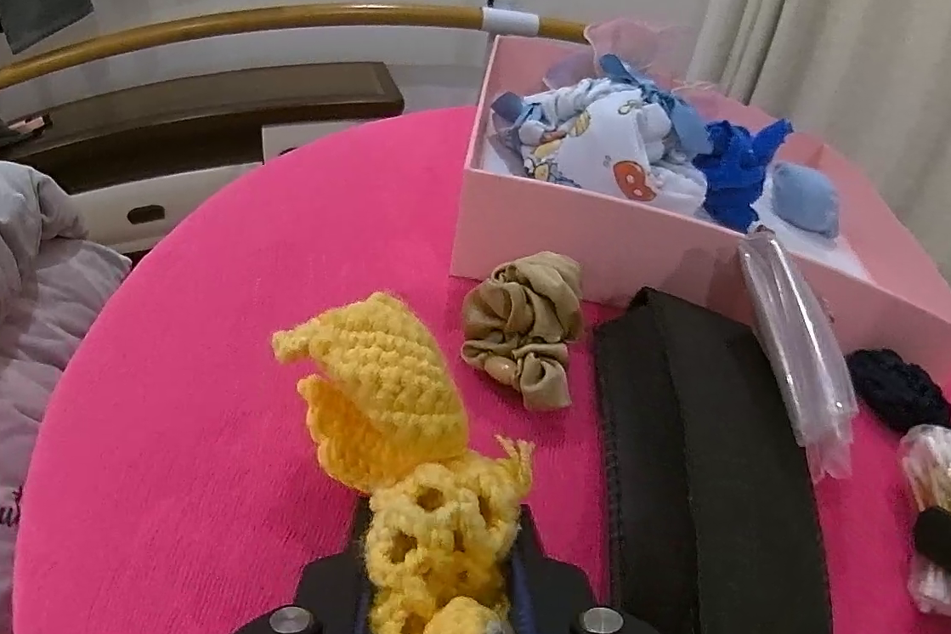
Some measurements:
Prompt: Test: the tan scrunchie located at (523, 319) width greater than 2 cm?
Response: Yes.

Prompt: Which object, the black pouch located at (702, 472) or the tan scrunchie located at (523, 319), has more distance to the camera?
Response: The tan scrunchie.

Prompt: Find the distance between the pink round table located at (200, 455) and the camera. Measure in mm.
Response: 146 mm.

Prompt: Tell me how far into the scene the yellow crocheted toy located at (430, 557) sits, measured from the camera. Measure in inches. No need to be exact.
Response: 4 in.

